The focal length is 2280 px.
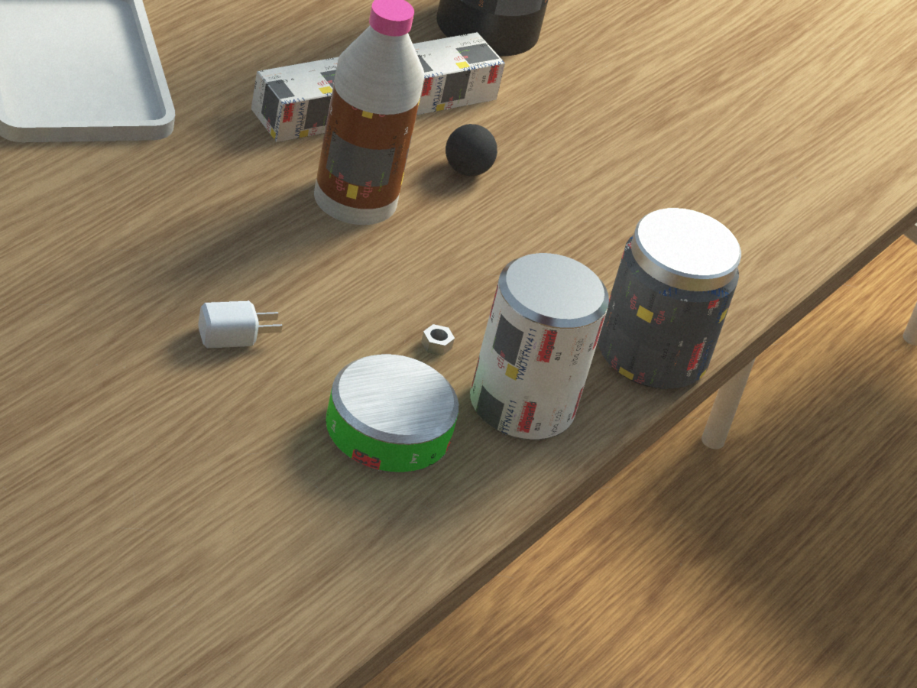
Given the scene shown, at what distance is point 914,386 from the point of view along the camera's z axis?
2874mm

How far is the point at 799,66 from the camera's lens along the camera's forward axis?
1.957 m

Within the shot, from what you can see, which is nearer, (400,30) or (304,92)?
(400,30)

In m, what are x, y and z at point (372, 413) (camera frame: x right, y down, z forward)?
(-0.056, 0.045, 1.482)

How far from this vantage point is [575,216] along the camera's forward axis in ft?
5.704

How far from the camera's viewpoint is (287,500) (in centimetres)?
145.9

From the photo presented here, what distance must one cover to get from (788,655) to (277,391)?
111.4cm

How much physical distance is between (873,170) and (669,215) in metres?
0.342

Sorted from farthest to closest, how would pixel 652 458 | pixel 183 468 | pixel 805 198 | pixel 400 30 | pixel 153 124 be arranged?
pixel 652 458 > pixel 805 198 > pixel 153 124 > pixel 400 30 > pixel 183 468

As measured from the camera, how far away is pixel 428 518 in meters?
1.470

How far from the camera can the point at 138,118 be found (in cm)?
172.4

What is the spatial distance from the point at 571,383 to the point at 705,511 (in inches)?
45.40

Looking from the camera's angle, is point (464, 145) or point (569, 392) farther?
point (464, 145)

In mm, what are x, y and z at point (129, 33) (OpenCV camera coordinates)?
(-261, -246, 1805)

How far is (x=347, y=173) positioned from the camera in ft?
5.425

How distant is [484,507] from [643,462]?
1.207 m

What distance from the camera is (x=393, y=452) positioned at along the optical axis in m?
1.477
